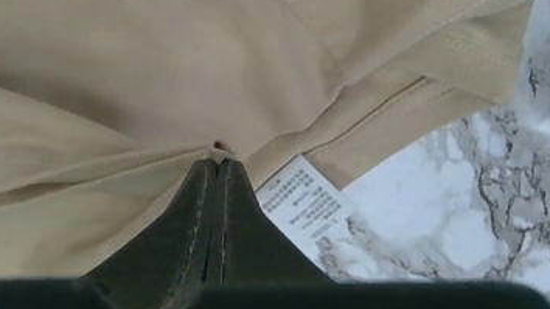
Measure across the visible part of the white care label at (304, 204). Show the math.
True span ≈ 3.0 cm
Edges: (275, 175), (329, 229)
Span in pixels = √((329 − 275)² + (229 − 175)²) = 76 px
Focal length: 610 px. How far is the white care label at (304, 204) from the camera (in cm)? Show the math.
Depth = focal length × true span / span in pixels = 610 × 3.0 / 76 = 24.1 cm
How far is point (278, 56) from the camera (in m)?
0.211
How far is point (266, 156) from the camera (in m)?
0.230
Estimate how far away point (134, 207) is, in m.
0.228
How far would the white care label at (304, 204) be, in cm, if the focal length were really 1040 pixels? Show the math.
Depth = focal length × true span / span in pixels = 1040 × 3.0 / 76 = 41.1 cm
